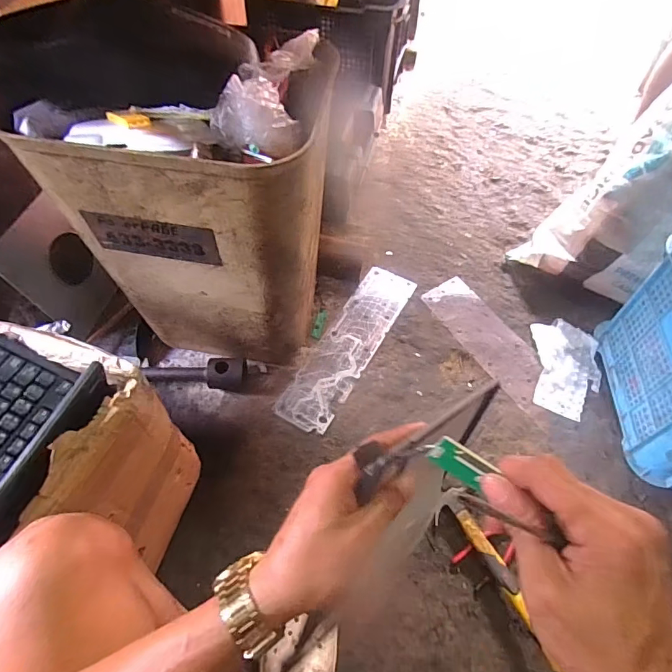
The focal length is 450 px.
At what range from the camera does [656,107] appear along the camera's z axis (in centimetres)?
85.1

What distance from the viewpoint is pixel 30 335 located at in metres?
0.54

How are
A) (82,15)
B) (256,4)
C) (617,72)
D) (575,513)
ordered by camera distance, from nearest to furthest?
(575,513) → (82,15) → (256,4) → (617,72)

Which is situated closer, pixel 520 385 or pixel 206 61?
pixel 206 61

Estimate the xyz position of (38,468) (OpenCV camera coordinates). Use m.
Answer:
(-0.271, 0.121, 0.411)

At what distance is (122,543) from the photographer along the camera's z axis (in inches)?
15.65

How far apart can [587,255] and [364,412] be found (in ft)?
1.85

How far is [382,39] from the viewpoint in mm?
1094

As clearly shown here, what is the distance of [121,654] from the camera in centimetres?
29.2

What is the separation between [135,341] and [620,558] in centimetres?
85.7

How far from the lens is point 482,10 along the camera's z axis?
1.68 metres

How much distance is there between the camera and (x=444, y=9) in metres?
1.70

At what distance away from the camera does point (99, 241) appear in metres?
0.62

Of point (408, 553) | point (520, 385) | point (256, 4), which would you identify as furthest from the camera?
point (256, 4)

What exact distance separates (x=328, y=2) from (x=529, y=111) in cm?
66.4

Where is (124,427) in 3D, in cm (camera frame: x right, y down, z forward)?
(-22.0, 9.5, 47.0)

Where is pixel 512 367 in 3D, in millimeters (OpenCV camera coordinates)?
(363, 66, 927)

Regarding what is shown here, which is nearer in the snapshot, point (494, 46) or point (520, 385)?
point (520, 385)

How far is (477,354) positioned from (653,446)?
33.6 cm

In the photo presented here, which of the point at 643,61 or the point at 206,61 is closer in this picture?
the point at 206,61

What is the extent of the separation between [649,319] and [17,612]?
932mm

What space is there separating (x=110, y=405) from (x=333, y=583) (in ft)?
0.98

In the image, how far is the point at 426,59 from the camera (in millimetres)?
1484
